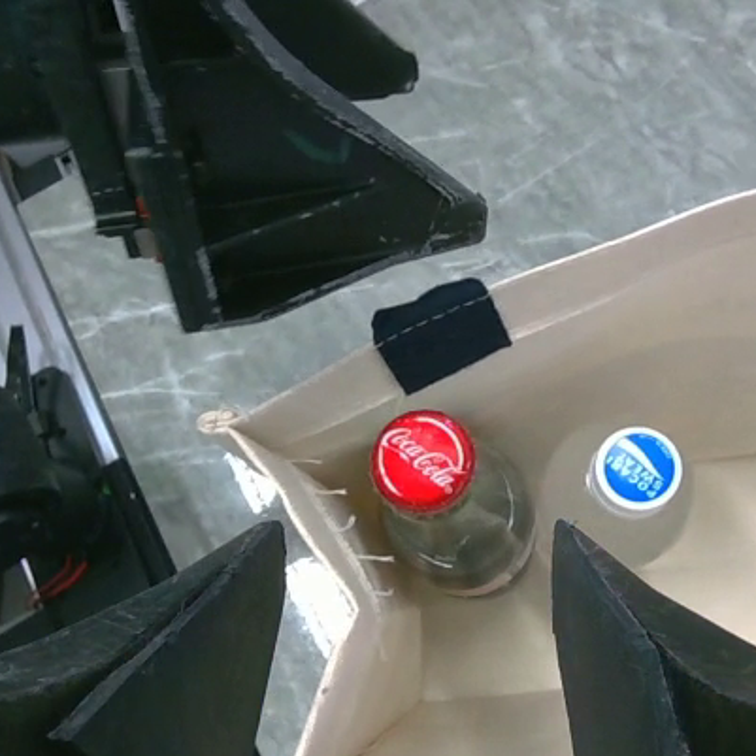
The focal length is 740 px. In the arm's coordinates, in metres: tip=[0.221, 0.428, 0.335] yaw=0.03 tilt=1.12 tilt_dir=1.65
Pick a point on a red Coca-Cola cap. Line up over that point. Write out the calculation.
Red Coca-Cola cap: at (427, 460)
Spot straight below the gripper: (466, 581)
Gap right in the image ≈ -0.001 m
Gap up in the image ≈ 0.024 m
Image right, in the arm's axes = (cos(yaw), sin(yaw)) = (cos(0.03), sin(0.03)) = (1.000, 0.030)
Image up, in the arm's axes = (-sin(yaw), cos(yaw)) = (-0.030, 1.000)
Move = gap right * image right + gap up * image up = -0.001 * (1.000, 0.030) + 0.024 * (-0.030, 1.000) = (-0.002, 0.024) m
Goal = tip + move = (0.221, 0.428) + (-0.002, 0.024) = (0.219, 0.452) m
Length of the move = sqrt((-0.002)^2 + 0.024^2) = 0.024 m
Lined up before moving (within 0.02 m)? 0.024 >= 0.02, so no
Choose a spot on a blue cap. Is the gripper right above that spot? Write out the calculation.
Blue cap: at (636, 468)
Spot straight below the gripper: (466, 581)
Gap right in the image ≈ 0.061 m
Gap up in the image ≈ 0.037 m
Image right, in the arm's axes = (cos(yaw), sin(yaw)) = (cos(0.03), sin(0.03)) = (1.000, 0.030)
Image up, in the arm's axes = (-sin(yaw), cos(yaw)) = (-0.030, 1.000)
Move = gap right * image right + gap up * image up = 0.061 * (1.000, 0.030) + 0.037 * (-0.030, 1.000) = (0.060, 0.039) m
Goal = tip + move = (0.221, 0.428) + (0.060, 0.039) = (0.281, 0.467) m
Length of the move = sqrt(0.060^2 + 0.039^2) = 0.072 m
Lined up (within 0.02 m)? 0.072 >= 0.02, so no
